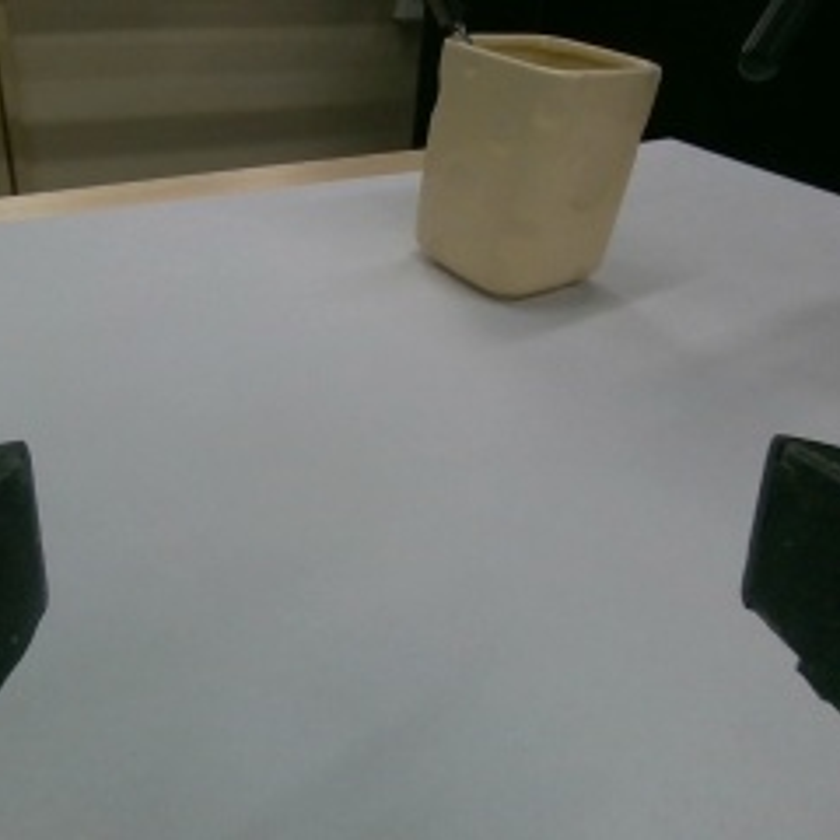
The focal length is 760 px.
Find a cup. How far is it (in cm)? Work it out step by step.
Location: (530, 162)
Endpoints: (429, 144), (624, 188)
Size in pixels = sqrt((624 - 429)**2 + (188 - 144)**2) = 200 px
Actual size ~ 9.6 cm
Depth = focal length * actual size / size in pixels = 760 * 9.6 / 200 = 36.5 cm
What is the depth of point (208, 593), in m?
0.213
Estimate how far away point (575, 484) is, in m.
0.267
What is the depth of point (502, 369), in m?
0.326
